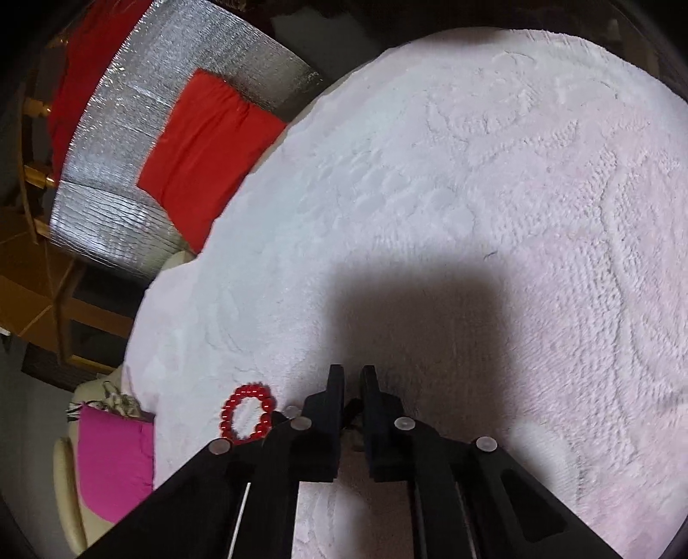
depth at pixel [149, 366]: 0.494 m
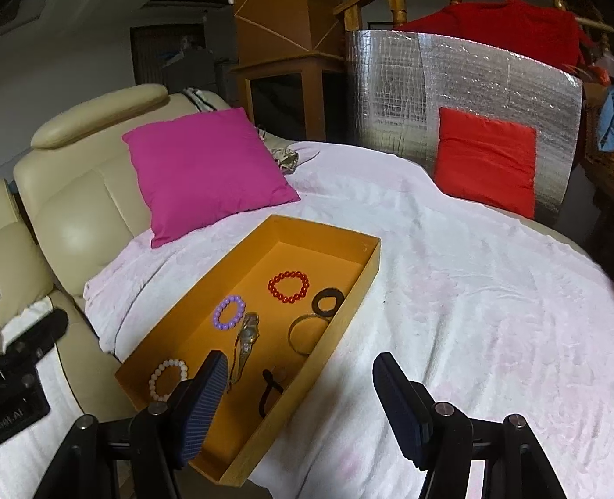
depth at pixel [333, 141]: 1.120 m
